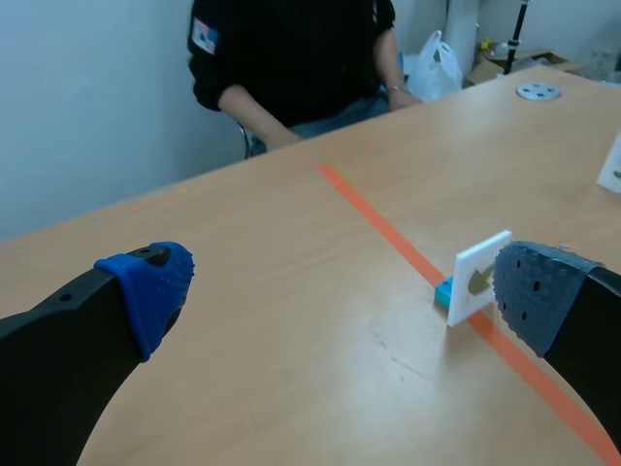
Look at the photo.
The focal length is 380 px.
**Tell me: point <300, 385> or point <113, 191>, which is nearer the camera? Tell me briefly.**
point <300, 385>

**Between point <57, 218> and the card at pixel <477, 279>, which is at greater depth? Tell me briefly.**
Point <57, 218> is more distant.

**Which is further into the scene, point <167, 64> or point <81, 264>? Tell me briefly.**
I'd go with point <167, 64>.

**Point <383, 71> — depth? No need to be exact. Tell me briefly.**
Roughly 104 centimetres from the viewpoint.

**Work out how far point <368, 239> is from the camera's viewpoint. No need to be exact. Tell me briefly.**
Looks like 48 centimetres.

